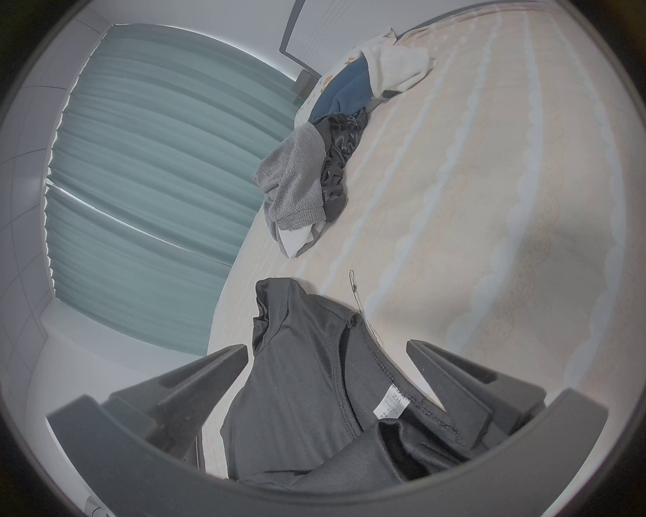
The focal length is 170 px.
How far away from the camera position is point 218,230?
1355 mm

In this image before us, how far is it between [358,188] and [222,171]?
1.364 metres

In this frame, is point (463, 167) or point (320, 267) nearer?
point (463, 167)

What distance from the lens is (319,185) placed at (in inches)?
9.80

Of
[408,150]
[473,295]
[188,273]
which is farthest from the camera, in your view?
[188,273]

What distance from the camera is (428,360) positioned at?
0.066 m

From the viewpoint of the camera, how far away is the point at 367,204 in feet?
0.708

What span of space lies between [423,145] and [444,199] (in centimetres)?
9.1

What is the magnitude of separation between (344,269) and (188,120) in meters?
1.576

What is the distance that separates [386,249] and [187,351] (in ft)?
9.048

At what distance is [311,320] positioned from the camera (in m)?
0.196

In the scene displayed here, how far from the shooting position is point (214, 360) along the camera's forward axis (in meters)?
0.066

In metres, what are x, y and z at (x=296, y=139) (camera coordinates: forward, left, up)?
(0.258, 0.043, 0.201)

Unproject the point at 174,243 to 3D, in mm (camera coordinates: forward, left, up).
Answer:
(1224, 1282, 134)

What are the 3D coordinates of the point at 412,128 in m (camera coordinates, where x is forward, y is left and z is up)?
(0.189, -0.125, 0.180)

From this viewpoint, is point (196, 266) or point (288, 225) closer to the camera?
point (288, 225)

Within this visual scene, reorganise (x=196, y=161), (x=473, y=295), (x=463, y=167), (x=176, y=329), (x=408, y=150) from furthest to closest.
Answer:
1. (x=176, y=329)
2. (x=196, y=161)
3. (x=408, y=150)
4. (x=463, y=167)
5. (x=473, y=295)

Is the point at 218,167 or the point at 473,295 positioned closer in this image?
the point at 473,295

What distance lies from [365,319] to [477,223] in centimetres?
12.5

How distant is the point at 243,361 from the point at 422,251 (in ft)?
0.502

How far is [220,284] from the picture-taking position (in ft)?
5.123

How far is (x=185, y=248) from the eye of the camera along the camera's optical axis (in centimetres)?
128.5

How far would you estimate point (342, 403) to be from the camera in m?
0.133
